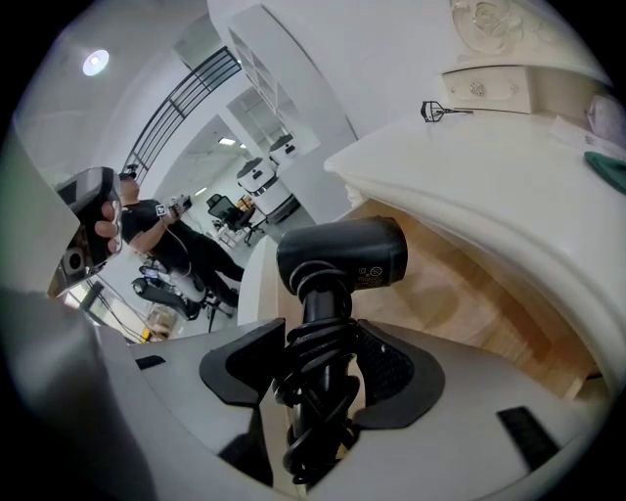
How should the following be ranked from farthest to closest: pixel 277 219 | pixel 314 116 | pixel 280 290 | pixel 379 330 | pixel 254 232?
1. pixel 254 232
2. pixel 277 219
3. pixel 314 116
4. pixel 280 290
5. pixel 379 330

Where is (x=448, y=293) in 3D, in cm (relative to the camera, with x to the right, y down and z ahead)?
(16.0, 5.5, 14.2)

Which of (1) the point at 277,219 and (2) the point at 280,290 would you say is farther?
(1) the point at 277,219

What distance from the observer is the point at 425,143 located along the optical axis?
13.4cm

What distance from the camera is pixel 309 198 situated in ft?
3.570

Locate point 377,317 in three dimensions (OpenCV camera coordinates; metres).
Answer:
(0.079, 0.093, 0.179)

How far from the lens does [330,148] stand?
89.2cm

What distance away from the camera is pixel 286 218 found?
7.396 ft

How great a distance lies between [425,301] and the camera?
0.154m

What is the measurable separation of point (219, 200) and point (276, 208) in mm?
1187

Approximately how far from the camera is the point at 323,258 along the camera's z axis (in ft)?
0.378

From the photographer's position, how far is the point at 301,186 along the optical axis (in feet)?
3.348

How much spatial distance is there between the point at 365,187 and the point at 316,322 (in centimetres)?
14.7

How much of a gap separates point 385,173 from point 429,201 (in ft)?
0.237

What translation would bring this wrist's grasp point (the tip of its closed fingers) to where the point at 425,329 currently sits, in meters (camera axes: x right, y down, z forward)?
(0.132, 0.041, 0.029)

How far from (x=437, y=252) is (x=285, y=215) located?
2.195 meters

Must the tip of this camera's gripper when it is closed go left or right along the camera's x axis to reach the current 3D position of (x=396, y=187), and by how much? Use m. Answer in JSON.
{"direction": "right", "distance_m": 0.075}

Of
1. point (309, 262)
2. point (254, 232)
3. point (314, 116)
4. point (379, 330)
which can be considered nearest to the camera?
point (379, 330)

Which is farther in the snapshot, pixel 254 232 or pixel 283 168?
pixel 254 232

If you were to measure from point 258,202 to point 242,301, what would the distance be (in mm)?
2130

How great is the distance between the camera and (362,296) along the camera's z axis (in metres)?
0.211

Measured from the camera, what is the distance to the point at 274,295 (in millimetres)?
204

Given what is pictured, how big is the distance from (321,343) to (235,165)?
4.632 meters

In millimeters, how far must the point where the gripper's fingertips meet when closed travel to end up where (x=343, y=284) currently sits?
37

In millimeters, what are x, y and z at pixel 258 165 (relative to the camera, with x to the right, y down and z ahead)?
(-800, -1114, 1775)

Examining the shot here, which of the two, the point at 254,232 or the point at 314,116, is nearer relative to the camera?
the point at 314,116

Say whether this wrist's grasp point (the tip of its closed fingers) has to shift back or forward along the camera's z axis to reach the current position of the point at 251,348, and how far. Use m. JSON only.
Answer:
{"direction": "back", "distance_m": 0.039}
